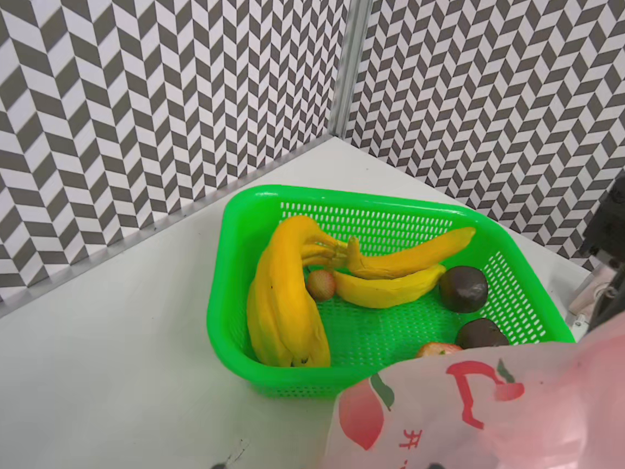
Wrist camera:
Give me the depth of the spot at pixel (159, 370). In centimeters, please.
That's 37.9cm.

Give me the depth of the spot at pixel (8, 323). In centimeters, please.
That's 39.8cm.

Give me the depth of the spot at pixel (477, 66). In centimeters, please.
That's 66.4cm.

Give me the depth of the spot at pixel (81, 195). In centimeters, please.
That's 44.9cm.

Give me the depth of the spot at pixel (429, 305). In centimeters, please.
That's 49.4cm.

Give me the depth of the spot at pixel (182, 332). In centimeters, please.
That's 41.6cm.

